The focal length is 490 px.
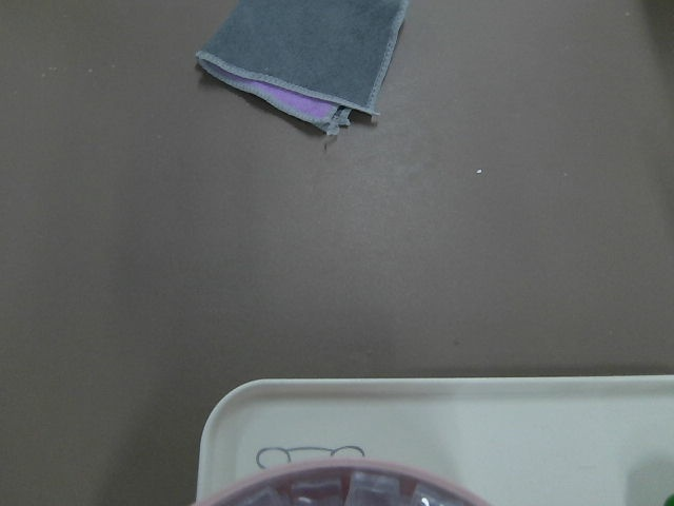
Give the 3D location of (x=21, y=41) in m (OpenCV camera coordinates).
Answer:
(-0.236, -0.156, 0.361)

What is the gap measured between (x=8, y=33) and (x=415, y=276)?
35.1cm

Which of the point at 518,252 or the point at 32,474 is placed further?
the point at 518,252

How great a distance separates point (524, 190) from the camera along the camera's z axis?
0.339 meters

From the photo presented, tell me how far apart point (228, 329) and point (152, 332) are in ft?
0.148

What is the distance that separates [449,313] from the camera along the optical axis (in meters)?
0.306

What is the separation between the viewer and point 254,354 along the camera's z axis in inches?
11.49

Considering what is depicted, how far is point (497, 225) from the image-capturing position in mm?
329

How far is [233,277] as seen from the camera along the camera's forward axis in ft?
1.011

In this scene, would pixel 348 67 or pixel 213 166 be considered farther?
pixel 348 67

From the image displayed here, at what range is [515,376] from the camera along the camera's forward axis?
0.967ft

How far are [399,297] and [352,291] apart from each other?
3.0cm

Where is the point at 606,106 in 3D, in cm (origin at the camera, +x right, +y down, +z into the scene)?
(20.2, -10.9, 36.7)

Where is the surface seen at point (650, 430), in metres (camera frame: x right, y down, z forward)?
(0.183, 0.105, 0.285)

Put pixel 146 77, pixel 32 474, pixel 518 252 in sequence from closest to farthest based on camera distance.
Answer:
1. pixel 32 474
2. pixel 518 252
3. pixel 146 77

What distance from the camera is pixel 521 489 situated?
27.1cm

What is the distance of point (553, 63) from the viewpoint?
1.242 ft

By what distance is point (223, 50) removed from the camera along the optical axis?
0.352m

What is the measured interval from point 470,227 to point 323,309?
0.114 m

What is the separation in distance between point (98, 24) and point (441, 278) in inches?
12.53

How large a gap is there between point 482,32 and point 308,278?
24.6 centimetres

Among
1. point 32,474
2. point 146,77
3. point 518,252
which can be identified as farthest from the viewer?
point 146,77

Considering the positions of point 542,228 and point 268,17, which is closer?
point 542,228
